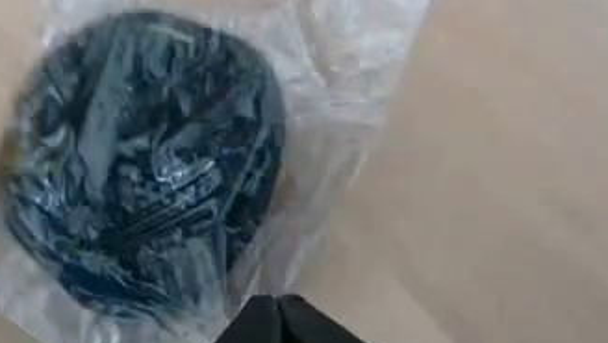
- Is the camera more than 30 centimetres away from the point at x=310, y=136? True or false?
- false
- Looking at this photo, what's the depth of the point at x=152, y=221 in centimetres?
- It's 13.4 centimetres away.
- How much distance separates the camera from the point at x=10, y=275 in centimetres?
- Looks like 14.8 centimetres.
